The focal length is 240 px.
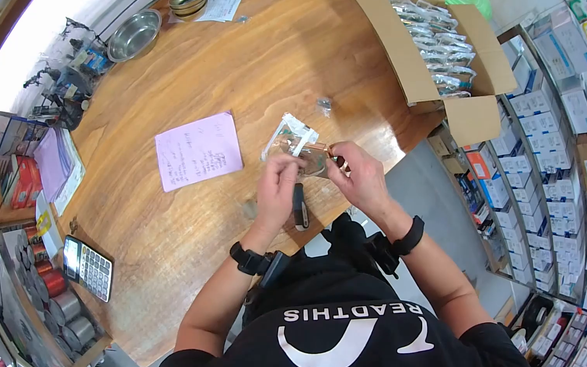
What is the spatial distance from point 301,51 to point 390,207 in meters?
0.417

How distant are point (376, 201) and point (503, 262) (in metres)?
1.849

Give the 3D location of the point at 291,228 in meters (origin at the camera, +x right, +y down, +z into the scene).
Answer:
(-0.005, 0.093, 0.488)

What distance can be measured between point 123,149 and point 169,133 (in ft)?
0.441

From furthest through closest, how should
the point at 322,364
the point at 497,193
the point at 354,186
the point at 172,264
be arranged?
the point at 497,193, the point at 172,264, the point at 354,186, the point at 322,364

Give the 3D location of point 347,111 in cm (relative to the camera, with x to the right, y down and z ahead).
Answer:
(11.7, -16.1, 50.8)

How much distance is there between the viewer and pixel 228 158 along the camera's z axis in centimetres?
48.6

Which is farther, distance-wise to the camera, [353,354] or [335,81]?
[335,81]

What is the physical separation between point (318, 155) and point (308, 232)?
0.205 metres

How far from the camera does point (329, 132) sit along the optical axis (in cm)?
50.5

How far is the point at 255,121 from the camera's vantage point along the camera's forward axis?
499 mm

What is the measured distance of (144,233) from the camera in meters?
0.471

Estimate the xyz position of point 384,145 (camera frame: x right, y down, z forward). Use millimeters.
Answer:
(206, -89, 513)

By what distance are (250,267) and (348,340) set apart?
0.193 metres

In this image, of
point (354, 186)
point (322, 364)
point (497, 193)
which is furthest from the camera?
point (497, 193)

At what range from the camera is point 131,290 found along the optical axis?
463mm

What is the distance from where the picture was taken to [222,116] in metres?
0.483

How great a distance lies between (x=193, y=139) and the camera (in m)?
0.482

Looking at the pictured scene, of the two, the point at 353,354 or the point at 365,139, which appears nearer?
the point at 353,354

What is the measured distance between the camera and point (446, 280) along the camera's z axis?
27.2cm

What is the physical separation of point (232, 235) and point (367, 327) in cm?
35.7

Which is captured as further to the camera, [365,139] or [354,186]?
[365,139]

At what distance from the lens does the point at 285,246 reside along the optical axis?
1.600 feet
